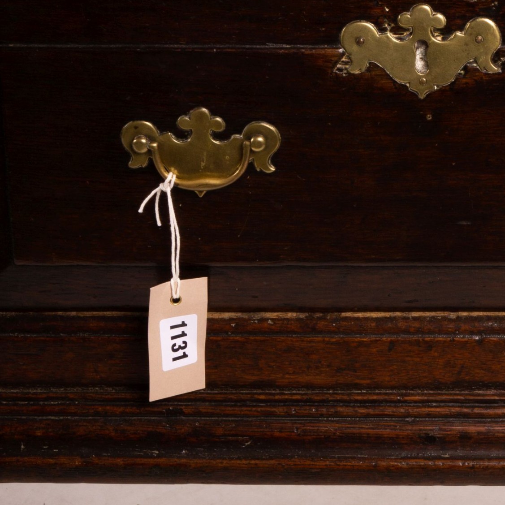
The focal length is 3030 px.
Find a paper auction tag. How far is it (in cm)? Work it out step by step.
Location: (177, 337)
Edges: (169, 398), (184, 278)
Span in pixels = √((184 − 169)² + (398 − 278)²) = 121 px
True span ≈ 6.5 cm
Depth = focal length × true span / span in pixels = 3030 × 6.5 / 121 = 162.8 cm
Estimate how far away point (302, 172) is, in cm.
162.1
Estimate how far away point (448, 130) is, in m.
1.610
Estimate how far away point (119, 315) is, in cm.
165.9
